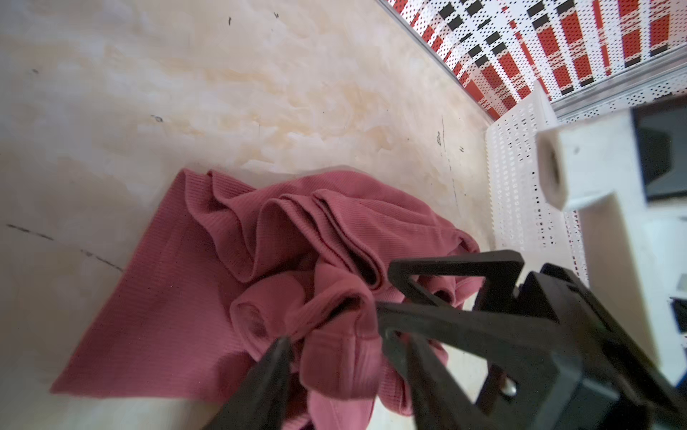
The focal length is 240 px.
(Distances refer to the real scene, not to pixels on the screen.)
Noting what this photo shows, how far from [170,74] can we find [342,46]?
17.8cm

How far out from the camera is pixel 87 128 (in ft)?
0.390

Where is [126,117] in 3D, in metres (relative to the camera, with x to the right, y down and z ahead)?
(-0.119, -0.048, 0.129)

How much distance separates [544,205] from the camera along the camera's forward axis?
0.363m

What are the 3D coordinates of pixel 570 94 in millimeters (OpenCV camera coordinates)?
(528, -263, 572)

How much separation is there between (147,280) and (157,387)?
0.048m

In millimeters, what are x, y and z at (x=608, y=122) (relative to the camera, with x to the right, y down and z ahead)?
(89, -29, 82)

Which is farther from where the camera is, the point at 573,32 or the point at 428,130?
the point at 573,32

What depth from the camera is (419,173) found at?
0.313 meters

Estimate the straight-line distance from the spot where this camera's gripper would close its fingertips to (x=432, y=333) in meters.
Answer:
0.037

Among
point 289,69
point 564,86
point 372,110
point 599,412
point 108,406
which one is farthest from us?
point 564,86

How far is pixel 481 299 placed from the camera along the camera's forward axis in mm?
149

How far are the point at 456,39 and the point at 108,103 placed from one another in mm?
541

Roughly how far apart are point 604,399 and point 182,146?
0.210m

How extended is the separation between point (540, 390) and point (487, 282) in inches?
2.87

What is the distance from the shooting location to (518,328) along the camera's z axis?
0.289ft

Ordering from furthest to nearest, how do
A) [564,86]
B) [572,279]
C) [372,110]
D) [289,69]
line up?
[564,86] > [372,110] > [289,69] > [572,279]

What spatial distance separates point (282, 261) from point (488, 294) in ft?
0.417

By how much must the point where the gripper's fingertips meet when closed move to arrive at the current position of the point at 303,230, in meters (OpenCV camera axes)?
(-0.025, -0.041, 0.046)

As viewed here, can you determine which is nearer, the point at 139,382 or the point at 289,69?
the point at 139,382

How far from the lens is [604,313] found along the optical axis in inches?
4.11

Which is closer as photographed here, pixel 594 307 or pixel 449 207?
pixel 594 307

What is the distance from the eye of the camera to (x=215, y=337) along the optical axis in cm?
13.0

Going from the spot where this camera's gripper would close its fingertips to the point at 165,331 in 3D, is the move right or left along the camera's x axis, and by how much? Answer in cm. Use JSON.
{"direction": "left", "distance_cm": 8.9}

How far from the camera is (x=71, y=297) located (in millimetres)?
105

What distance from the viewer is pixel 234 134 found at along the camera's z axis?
0.543 feet

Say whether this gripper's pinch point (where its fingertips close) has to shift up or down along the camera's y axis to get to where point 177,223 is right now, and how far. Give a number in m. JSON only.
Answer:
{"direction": "up", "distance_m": 0.045}
